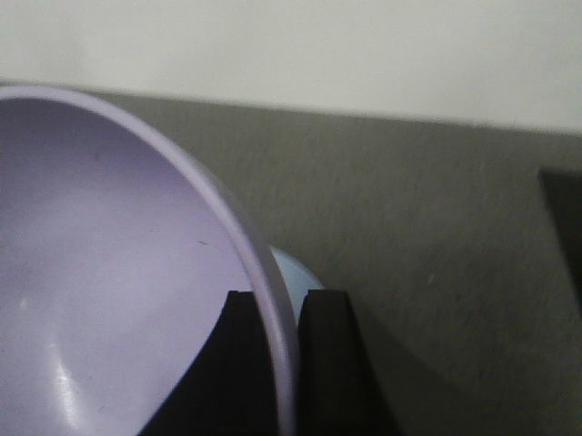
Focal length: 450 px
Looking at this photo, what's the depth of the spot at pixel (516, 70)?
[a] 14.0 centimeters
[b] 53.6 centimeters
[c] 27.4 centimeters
[b] 53.6 centimeters
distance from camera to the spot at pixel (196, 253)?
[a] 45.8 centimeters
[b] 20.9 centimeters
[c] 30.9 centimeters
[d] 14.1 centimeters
[d] 14.1 centimeters
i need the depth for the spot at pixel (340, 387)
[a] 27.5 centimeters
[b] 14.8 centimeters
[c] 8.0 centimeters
[c] 8.0 centimeters
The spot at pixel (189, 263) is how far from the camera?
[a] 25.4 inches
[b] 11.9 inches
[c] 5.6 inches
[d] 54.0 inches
[c] 5.6 inches
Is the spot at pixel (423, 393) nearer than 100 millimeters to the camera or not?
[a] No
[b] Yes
[b] Yes
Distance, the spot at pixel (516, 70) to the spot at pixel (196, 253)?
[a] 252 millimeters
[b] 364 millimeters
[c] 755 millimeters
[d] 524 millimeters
[d] 524 millimeters
